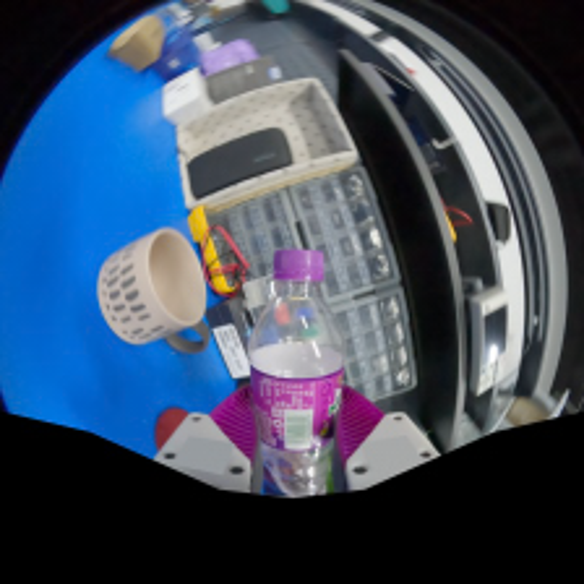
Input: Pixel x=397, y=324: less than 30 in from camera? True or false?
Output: True.
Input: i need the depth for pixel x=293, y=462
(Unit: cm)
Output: 11.1 cm.
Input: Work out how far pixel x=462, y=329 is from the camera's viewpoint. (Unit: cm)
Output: 33.4 cm.
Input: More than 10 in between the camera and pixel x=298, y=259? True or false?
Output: False.
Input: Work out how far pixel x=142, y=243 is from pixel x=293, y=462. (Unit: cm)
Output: 19.8 cm.
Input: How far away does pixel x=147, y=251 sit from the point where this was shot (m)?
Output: 0.150 m.
